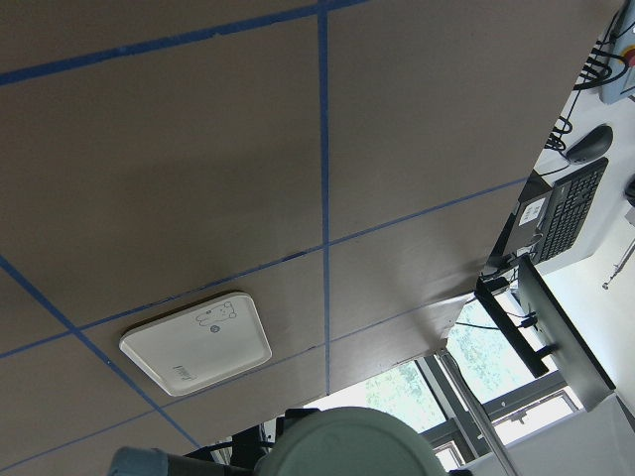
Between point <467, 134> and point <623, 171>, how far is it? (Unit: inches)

31.6 inches

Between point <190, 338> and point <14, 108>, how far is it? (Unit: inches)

19.9 inches

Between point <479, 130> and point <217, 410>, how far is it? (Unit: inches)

35.0 inches

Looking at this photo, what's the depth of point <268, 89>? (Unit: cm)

48.1 centimetres

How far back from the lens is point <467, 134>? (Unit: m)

0.670 metres

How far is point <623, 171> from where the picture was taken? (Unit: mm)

1213 millimetres

